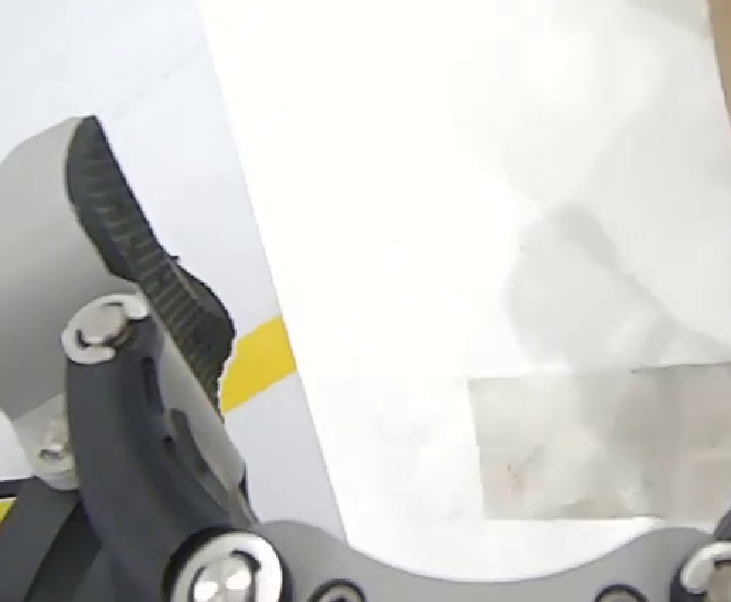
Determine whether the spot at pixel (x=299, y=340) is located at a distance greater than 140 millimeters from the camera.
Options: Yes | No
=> Yes
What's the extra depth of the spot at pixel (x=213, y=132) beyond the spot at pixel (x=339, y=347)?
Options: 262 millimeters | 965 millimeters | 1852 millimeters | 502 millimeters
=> 965 millimeters
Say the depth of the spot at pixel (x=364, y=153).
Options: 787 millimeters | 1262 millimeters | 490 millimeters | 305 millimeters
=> 305 millimeters
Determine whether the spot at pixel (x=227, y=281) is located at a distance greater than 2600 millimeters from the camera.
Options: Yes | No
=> No
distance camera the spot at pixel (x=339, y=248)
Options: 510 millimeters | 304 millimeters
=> 304 millimeters
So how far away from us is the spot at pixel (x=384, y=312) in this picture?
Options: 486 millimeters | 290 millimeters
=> 290 millimeters
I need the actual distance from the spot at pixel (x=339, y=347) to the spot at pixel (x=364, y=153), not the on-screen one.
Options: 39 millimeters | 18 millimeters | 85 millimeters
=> 85 millimeters
